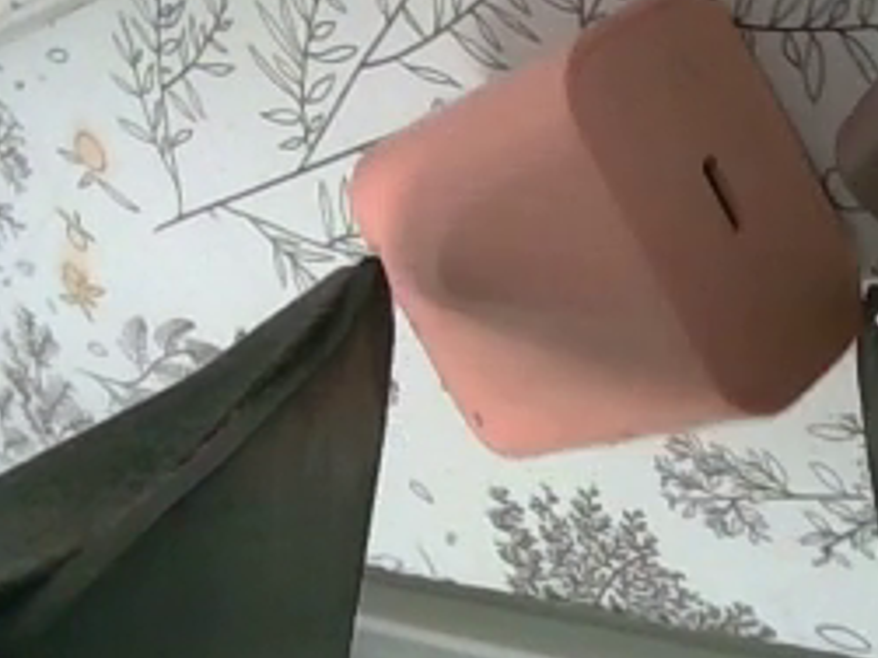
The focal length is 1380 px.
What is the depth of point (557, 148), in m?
0.131
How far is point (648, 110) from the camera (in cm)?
13.4
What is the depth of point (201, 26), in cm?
20.7
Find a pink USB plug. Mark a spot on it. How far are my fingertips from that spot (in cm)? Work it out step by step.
Where the fingertips would meet: pixel (624, 311), depth ≈ 14.9 cm
Pink USB plug: pixel (613, 246), depth ≈ 13.2 cm
Forward = object depth - fingertip depth = 13.2 - 14.9 = -1.7 cm
Right of the fingertips ≈ -0.1 cm
Down from the fingertips ≈ -0.8 cm
Distance = √(forward² + right² + down²) = √((-1.7)² + (-0.1)² + (-0.8)²) = 1.9 cm
